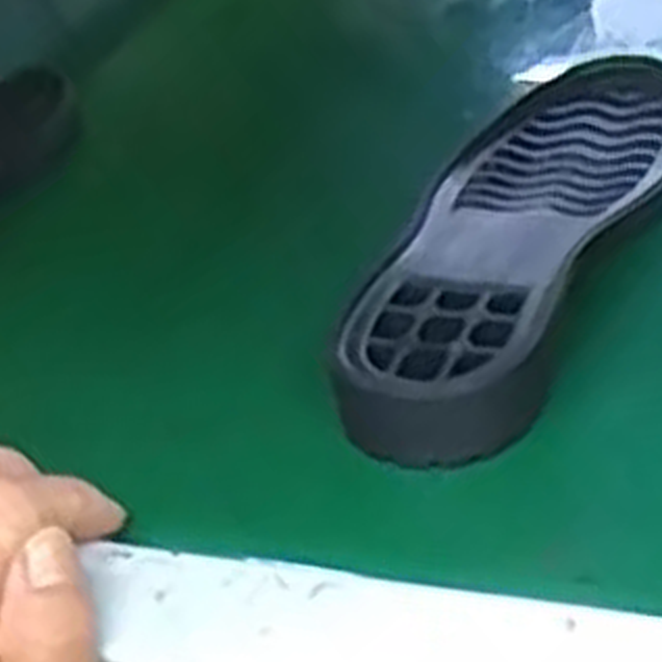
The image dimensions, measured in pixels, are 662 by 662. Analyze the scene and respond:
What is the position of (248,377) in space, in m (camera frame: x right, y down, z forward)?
(-0.090, 0.052, 1.653)

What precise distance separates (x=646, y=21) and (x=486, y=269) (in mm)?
627

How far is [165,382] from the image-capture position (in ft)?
5.347

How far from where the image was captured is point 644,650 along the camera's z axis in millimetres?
340

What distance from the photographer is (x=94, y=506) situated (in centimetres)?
40.7

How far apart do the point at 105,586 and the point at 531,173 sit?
23.4cm

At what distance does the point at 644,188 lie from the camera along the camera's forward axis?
51.6cm

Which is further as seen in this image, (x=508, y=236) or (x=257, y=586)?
(x=508, y=236)

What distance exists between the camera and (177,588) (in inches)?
15.25

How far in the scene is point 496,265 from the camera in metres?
0.464

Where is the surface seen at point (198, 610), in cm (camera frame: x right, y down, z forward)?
(-3.3, 7.1, 38.0)

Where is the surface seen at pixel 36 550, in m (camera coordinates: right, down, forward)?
(-0.072, 0.054, 0.373)

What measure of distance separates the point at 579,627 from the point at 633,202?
7.85 inches

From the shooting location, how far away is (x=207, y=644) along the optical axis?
0.369 metres

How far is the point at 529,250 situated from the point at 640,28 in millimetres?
599

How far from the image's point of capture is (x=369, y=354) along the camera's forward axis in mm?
434

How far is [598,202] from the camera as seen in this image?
1.667ft

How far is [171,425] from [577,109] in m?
1.146

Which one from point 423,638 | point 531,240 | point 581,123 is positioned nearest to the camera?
point 423,638

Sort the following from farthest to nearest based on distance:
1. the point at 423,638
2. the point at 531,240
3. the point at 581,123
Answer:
1. the point at 581,123
2. the point at 531,240
3. the point at 423,638

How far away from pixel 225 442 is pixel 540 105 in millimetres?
1127

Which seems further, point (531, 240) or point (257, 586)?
point (531, 240)
